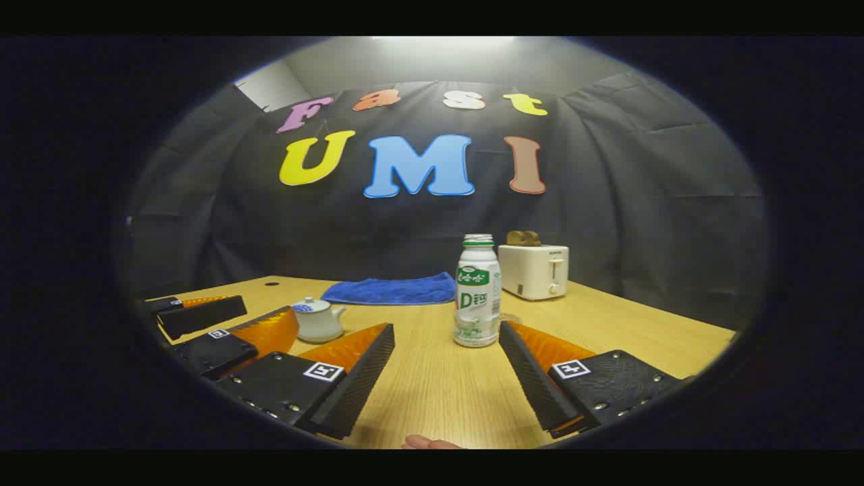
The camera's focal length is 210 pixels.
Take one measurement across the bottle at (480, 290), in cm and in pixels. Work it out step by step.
Physical size ~ 6.2 cm
Edges: (455, 289), (501, 291)
Size in pixels = sqrt((501 - 455)**2 + (291 - 289)**2) = 46 px
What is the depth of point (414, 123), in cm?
60.1
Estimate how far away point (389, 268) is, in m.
0.686
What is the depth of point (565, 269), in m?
0.447
